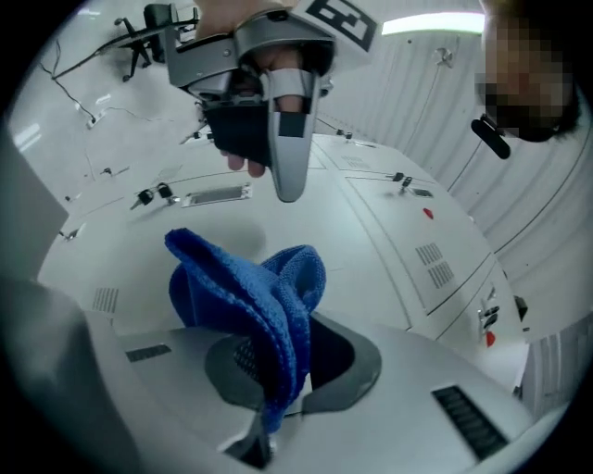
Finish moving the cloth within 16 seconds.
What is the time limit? 16 seconds
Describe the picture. A fisheye view shows a crumpled blue cloth in front of white cabinet doors with keys in their locks, with a hand in a grey device above and a person with a blurred face at the upper right.
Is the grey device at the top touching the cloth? No, there is a gap
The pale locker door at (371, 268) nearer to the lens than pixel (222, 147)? No
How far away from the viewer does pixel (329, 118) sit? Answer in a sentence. In this image, the depth of pixel (329, 118) is roughly 251.9 centimeters.
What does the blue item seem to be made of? It seems to be made of soft, textured fabric.
